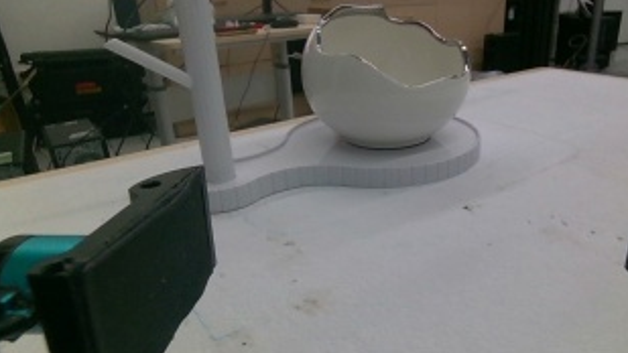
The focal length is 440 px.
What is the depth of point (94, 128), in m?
1.511
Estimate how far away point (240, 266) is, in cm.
23.2
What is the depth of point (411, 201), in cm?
29.8
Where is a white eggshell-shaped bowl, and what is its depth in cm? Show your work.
Pixel: (364, 100)
Edge pixels: (306, 43), (452, 116)
Size in pixels = sqrt((452 - 306)**2 + (116 - 43)**2) = 163 px
True size ~ 12.3 cm
Distance = focal length * true size / size in pixels = 440 * 12.3 / 163 = 33.2 cm
